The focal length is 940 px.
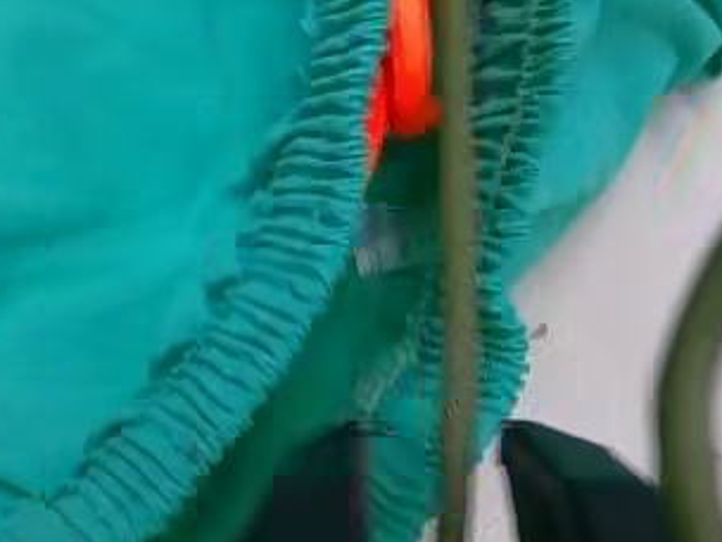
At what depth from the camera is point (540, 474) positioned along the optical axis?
0.277ft

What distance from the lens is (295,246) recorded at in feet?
0.36

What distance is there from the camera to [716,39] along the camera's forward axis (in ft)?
0.70

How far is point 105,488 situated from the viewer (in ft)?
0.33

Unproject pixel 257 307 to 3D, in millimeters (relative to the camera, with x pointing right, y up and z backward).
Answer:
(-12, -4, -109)

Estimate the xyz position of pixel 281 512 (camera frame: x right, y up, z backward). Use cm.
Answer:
(-0.7, -2.0, -7.8)

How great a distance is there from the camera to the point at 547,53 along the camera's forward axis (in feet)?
0.41

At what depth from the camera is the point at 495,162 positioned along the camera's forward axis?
12.5 centimetres

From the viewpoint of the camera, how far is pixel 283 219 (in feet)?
0.37

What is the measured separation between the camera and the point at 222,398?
0.344ft

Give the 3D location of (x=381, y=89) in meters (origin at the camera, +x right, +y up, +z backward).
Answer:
(0.002, 0.022, -0.118)

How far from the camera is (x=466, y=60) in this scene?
0.390 ft
